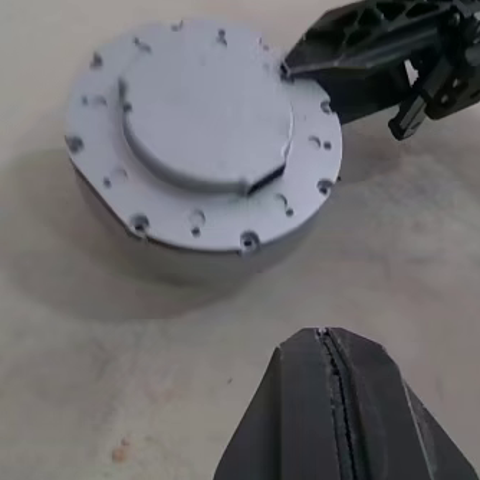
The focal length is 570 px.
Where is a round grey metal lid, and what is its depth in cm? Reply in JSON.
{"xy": [210, 153], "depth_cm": 17.9}
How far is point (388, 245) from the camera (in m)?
0.253
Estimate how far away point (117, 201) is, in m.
0.172
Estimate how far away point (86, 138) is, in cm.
17.9
